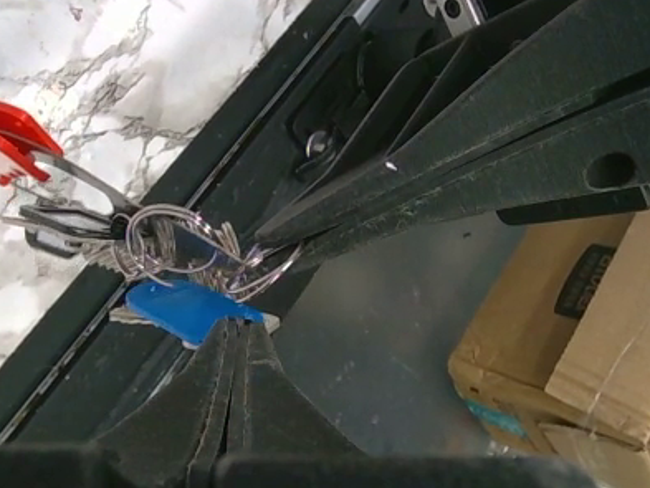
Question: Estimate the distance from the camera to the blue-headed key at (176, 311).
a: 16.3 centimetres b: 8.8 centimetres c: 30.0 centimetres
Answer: a: 16.3 centimetres

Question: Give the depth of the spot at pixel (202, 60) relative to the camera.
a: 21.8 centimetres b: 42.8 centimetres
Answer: b: 42.8 centimetres

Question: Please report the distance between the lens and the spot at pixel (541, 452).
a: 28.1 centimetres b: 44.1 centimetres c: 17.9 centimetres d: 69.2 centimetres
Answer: d: 69.2 centimetres

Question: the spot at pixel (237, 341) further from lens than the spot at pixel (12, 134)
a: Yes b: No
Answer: b: No

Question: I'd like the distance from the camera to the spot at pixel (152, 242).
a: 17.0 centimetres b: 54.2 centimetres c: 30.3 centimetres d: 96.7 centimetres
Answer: a: 17.0 centimetres

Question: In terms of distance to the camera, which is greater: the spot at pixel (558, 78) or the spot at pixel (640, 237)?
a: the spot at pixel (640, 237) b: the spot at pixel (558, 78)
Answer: a: the spot at pixel (640, 237)

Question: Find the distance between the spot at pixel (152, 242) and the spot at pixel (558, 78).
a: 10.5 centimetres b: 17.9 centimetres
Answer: a: 10.5 centimetres

